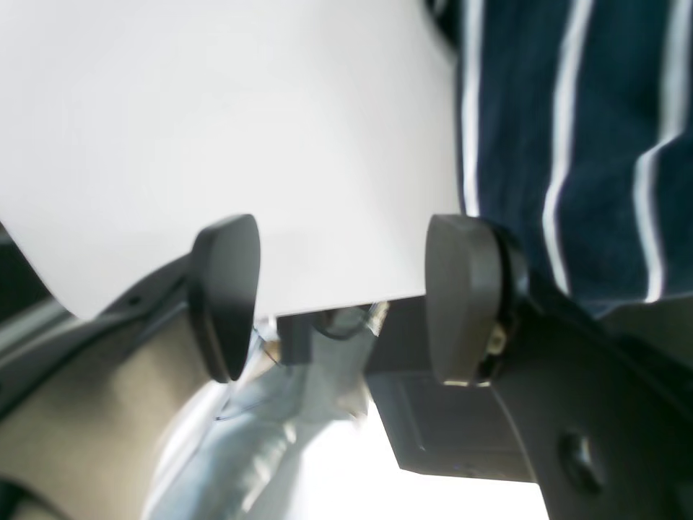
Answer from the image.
The shirt near (642, 144) sits 12.5 cm from the camera.
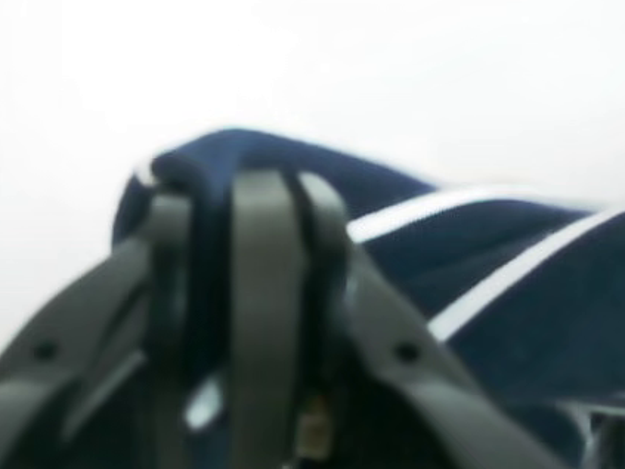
The spot at (560, 119) sits 57.2 cm from the camera.
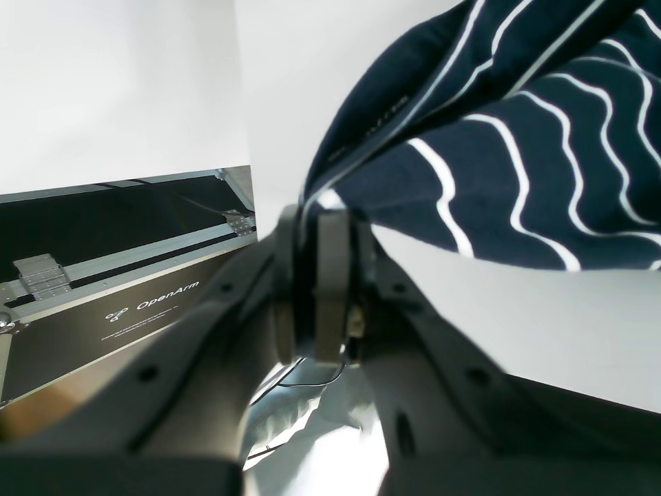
The black OpenArm case near (98, 304) sits 86.2 cm from the camera.
